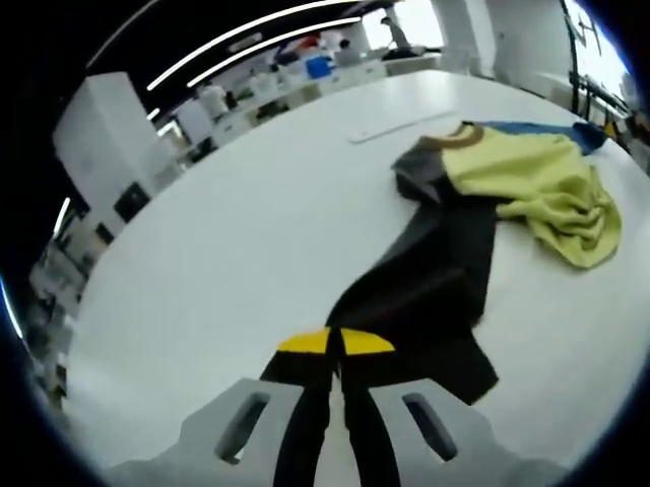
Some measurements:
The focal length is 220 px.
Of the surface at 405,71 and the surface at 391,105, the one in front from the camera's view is the surface at 391,105.
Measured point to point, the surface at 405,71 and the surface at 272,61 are 4313 mm apart.
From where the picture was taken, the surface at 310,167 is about 341 mm away.
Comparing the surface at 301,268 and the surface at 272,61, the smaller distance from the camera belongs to the surface at 301,268.
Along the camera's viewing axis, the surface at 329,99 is 716 mm out.
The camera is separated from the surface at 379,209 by 226 mm.
